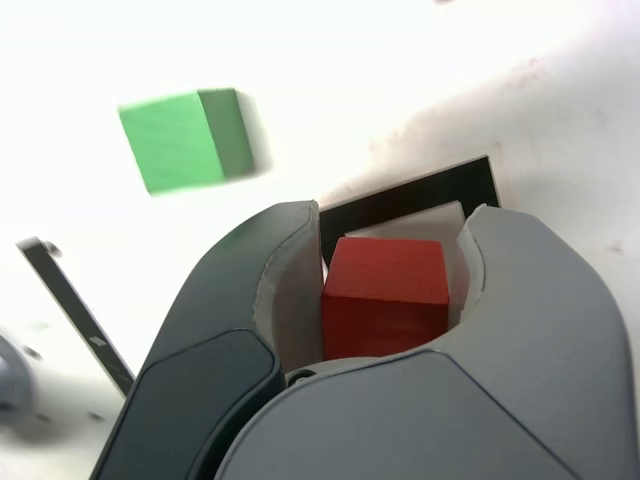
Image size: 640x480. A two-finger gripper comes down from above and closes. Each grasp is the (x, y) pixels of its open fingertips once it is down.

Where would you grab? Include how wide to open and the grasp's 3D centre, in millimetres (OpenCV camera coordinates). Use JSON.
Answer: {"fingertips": [[135, 75], [264, 193]], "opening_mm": 84, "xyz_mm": [-58, -52, 195]}

